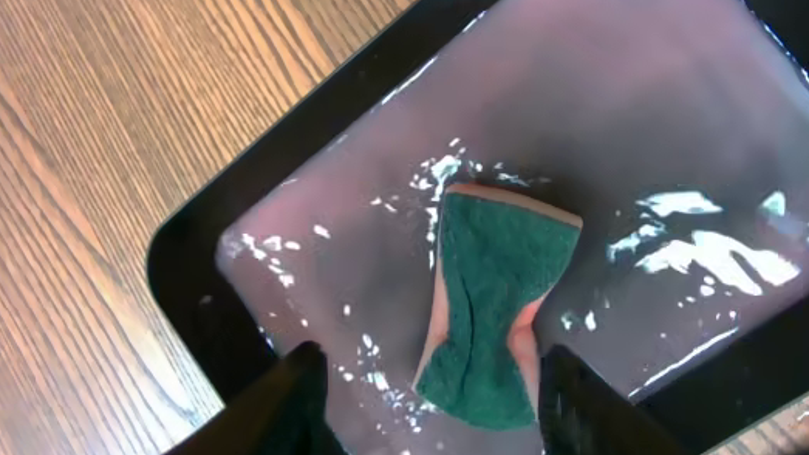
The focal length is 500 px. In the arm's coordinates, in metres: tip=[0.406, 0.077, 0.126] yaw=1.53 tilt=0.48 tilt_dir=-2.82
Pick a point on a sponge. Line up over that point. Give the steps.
Sponge: pixel (509, 237)
Where the gripper would land: (478, 277)
Offset right in the picture ≈ 0.011 m
Offset up in the picture ≈ 0.016 m
Picture right, in the arm's axes = (cos(yaw), sin(yaw)) = (cos(1.53), sin(1.53)) = (0.041, 0.999)
Picture up, in the arm's axes = (-sin(yaw), cos(yaw)) = (-0.999, 0.041)
Move = offset right · picture right + offset up · picture up = 0.011 · (0.041, 0.999) + 0.016 · (-0.999, 0.041) = (-0.016, 0.012) m
Goal = tip + move = (0.406, 0.077) + (-0.016, 0.012) = (0.390, 0.089) m
Distance to move = √((-0.016)² + 0.012²) = 0.02000 m
Lined up before moving (within 0.02 m)? 0.02000 ≥ 0.02, so no
